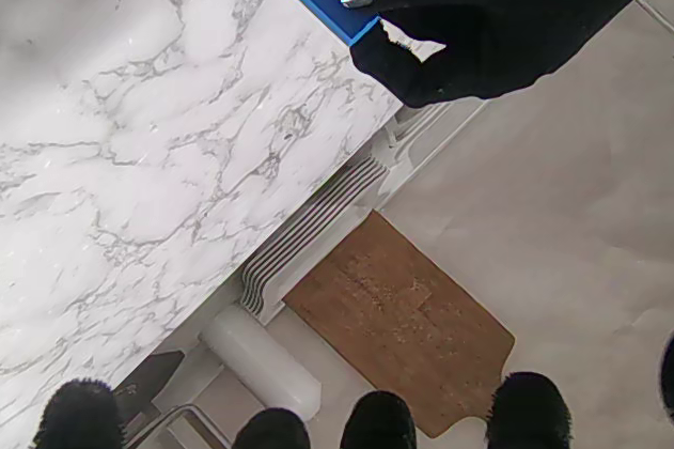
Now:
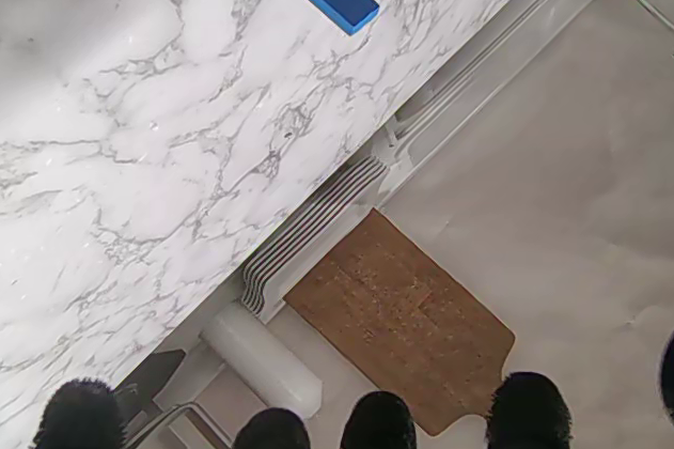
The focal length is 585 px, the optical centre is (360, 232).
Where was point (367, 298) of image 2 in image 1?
[367, 300]
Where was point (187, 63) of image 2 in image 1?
[187, 65]
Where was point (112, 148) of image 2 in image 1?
[111, 149]
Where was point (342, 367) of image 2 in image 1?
[341, 368]
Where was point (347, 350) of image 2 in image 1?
[346, 351]
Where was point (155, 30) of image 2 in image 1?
[155, 31]
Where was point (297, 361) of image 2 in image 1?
[296, 363]
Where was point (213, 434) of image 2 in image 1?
[211, 436]
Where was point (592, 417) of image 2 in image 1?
[591, 420]
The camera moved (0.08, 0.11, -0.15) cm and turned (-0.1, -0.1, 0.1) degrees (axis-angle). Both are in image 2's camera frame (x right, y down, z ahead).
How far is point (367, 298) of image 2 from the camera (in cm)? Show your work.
In image 1: (367, 300)
Lens distortion: small
Corrected for the turn = (367, 300) rotated by (0.1, 0.1, -0.1) degrees = (368, 299)
Parallax in x = 368 - 367 = 1 px, too small to triangulate
Estimated depth ≈ 76.2 cm
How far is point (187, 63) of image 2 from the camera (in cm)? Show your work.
In image 1: (187, 65)
Lens distortion: small
Corrected for the turn = (187, 65) rotated by (0.1, 0.1, -0.1) degrees = (188, 64)
Parallax in x = 188 - 187 = 1 px, too small to triangulate
Estimated depth ≈ 25.5 cm
